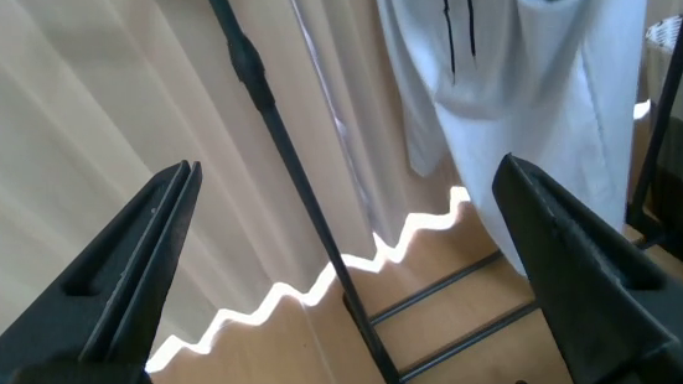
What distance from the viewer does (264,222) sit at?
0.85 meters

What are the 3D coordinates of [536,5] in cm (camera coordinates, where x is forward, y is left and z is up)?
(38.9, -18.4, 17.7)

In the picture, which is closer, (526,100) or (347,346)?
(526,100)

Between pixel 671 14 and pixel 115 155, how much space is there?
1.21 meters

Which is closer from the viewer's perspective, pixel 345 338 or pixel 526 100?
pixel 526 100

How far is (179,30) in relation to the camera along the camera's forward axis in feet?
1.92

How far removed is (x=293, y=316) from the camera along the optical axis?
1064 mm

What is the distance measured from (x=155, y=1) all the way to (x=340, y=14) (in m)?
0.29

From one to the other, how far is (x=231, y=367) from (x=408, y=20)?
89.9 cm

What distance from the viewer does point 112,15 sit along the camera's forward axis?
1.747 feet

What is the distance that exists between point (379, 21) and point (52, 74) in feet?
1.68

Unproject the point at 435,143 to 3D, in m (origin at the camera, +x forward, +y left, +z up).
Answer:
(0.770, -0.176, 0.092)

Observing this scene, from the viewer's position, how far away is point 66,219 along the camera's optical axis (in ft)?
2.25

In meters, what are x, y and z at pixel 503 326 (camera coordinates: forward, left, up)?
(0.930, -0.366, -0.304)

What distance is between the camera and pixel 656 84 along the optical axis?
847mm

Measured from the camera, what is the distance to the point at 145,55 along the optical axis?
1.891 ft

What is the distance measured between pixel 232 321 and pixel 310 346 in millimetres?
231

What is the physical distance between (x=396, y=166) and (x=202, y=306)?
0.59 m

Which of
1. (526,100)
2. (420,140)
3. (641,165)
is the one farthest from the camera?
(641,165)

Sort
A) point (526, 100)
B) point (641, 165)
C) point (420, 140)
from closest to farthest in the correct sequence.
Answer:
point (526, 100)
point (420, 140)
point (641, 165)

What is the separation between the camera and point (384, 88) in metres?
0.78

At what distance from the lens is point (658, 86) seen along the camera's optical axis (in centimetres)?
84.3
